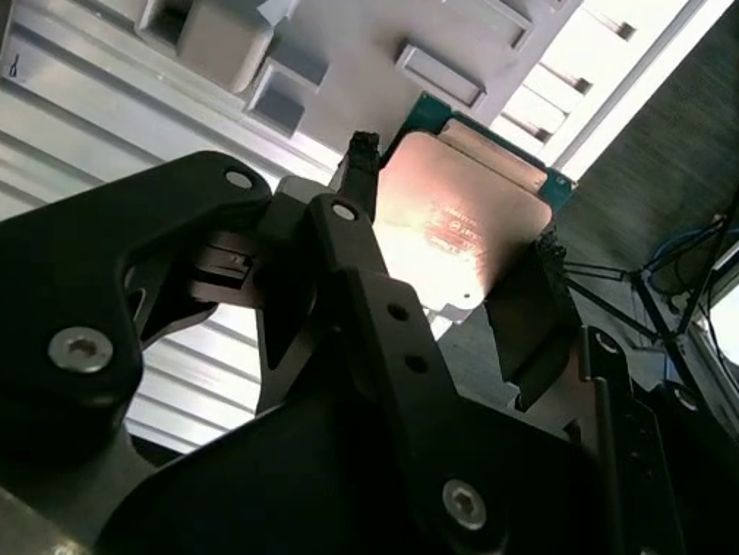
1. The spot at pixel (416, 63) from the spot at pixel (365, 360), distance?
A. 29.9 cm
B. 56.7 cm
A
2. What's the distance from my viewpoint to the spot at pixel (365, 360)?
A. 1.5 cm
B. 4.5 cm
C. 7.9 cm
D. 2.6 cm
C
3. Not the pixel distance, the real one: how far is the spot at pixel (359, 214) from the spot at pixel (188, 289)?
A. 1.5 cm
B. 3.4 cm
C. 5.0 cm
D. 2.3 cm
B
4. From the camera, how far is the spot at pixel (416, 63)?
A. 120.6 cm
B. 34.2 cm
C. 18.3 cm
D. 64.3 cm
B
